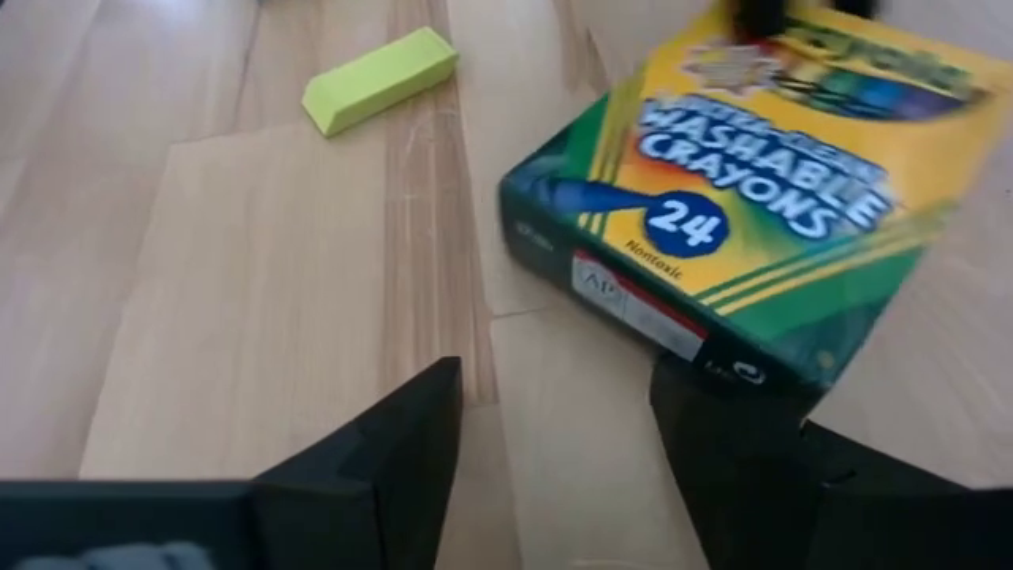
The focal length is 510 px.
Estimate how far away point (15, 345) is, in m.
0.128
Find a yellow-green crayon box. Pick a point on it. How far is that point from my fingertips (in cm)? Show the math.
Where the fingertips would meet: at (559, 374), depth ≈ 10.9 cm
Yellow-green crayon box: at (736, 200), depth ≈ 9.6 cm
Ahead = object depth - fingertip depth = 9.6 - 10.9 = -1.3 cm
Right of the fingertips ≈ 3.2 cm
Down from the fingertips ≈ -3.5 cm
Straight-line distance = sqrt(ahead^2 + right^2 + down^2) = sqrt((-1.3)^2 + 3.2^2 + (-3.5)^2) = 4.9 cm
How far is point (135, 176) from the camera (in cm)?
15.5
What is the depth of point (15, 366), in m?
0.126
